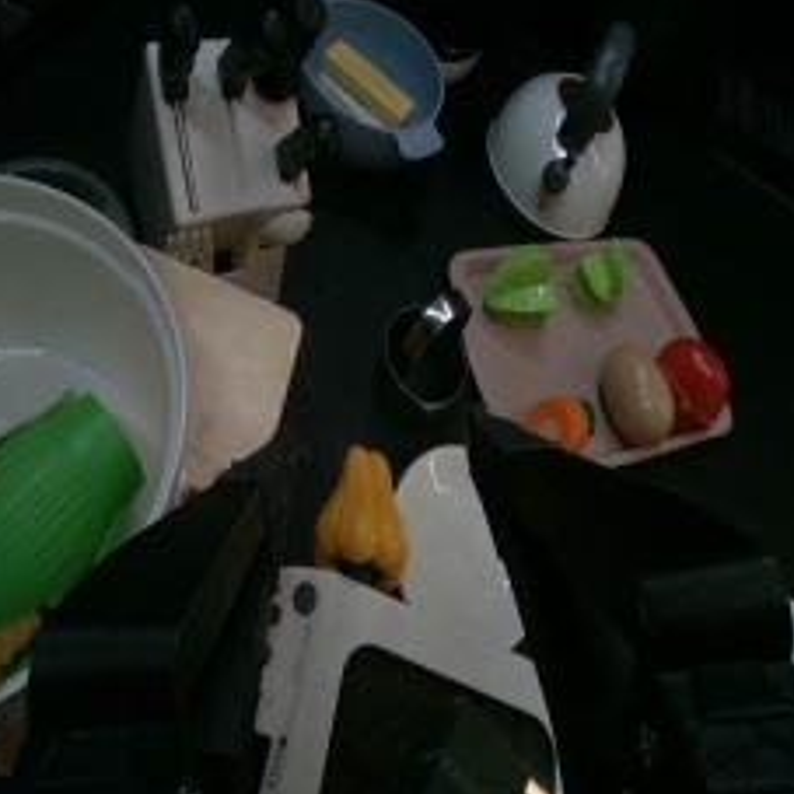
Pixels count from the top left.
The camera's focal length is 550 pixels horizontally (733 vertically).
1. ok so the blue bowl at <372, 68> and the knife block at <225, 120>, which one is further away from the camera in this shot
The blue bowl lies farther out.
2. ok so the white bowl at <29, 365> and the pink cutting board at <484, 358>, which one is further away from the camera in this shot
The pink cutting board lies farther out.
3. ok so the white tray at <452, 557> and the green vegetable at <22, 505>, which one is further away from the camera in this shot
The white tray lies farther out.
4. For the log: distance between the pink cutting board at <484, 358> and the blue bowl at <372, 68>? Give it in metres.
It comes to 0.201 metres.
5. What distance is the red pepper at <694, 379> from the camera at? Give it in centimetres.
Around 39.9 centimetres.
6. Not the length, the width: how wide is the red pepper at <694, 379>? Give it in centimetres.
About 3.9 centimetres.
